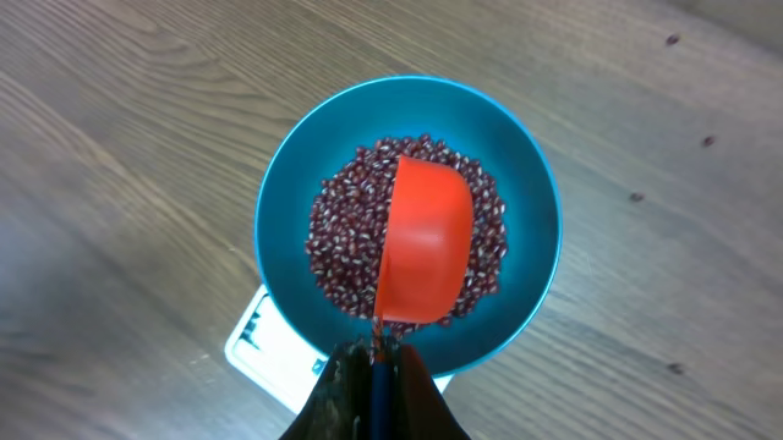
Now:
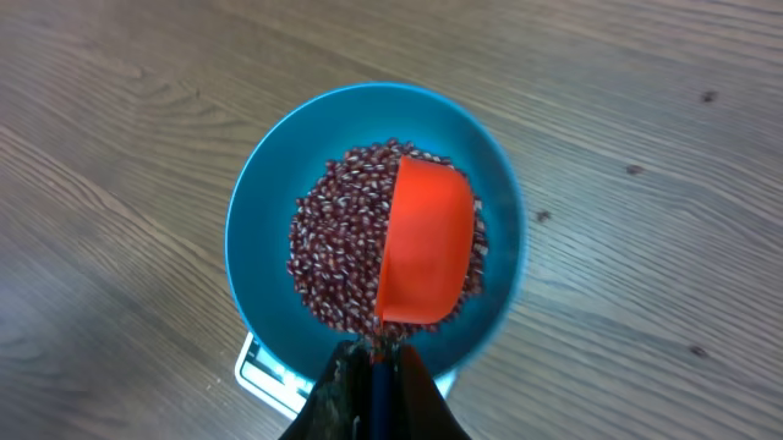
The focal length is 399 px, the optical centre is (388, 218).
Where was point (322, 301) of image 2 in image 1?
[337, 284]
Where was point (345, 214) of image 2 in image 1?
[372, 201]
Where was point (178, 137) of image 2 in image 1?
[189, 101]
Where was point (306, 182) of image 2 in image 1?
[334, 165]
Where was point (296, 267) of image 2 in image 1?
[315, 247]
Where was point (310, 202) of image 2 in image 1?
[335, 185]
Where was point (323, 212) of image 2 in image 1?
[348, 196]
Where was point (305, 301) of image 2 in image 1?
[320, 282]
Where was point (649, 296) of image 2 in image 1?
[638, 315]
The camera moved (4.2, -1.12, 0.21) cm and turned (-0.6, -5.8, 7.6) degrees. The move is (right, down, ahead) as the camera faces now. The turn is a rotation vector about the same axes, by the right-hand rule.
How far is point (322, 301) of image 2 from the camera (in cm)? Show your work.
Same point in image 1: (337, 284)
Lens distortion: small
Corrected for the turn = (337, 284) rotated by (0.6, 5.8, -7.6) degrees = (386, 283)
Parallax in x = 386 - 322 = 64 px
Pixels from centre = 386 - 388 = -2 px
Depth = (focal length × move right - pixels from centre × move ahead) / parallax = (399 × 4.2 - (-2) × 0.21) / 64 = (1675.8 - (-0.42)) / 64 = 1676.22 / 64 = 26.2 cm
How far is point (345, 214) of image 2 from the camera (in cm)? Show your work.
Same point in image 1: (372, 201)
Lens distortion: small
Corrected for the turn = (372, 201) rotated by (0.6, 5.8, -7.6) degrees = (410, 196)
Parallax in x = 410 - 345 = 65 px
Pixels from centre = 410 - 388 = 22 px
Depth = (focal length × move right - pixels from centre × move ahead) / parallax = (399 × 4.2 - 22 × 0.21) / 65 = (1675.8 - 4.62) / 65 = 1671.18 / 65 = 25.7 cm
